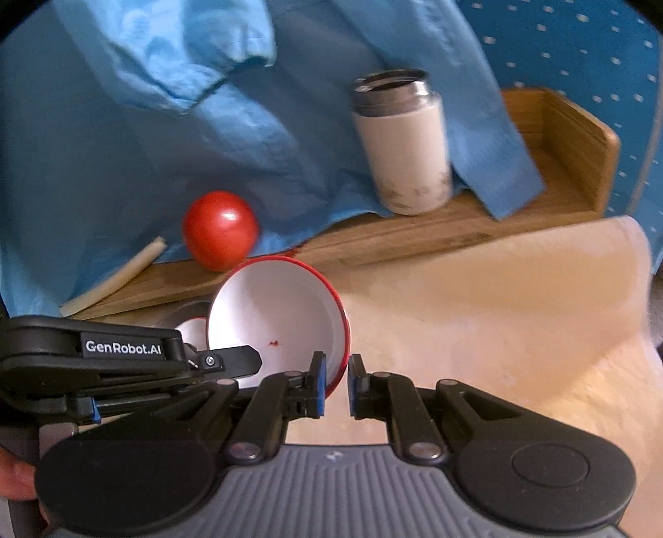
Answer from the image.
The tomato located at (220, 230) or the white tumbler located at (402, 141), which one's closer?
white tumbler
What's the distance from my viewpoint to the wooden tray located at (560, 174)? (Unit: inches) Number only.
8.5
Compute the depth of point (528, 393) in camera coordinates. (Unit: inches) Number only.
7.2
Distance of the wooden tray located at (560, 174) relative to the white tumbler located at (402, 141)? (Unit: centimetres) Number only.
16.3
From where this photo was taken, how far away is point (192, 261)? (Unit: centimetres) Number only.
30.2
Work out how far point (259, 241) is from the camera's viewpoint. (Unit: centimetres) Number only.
27.4
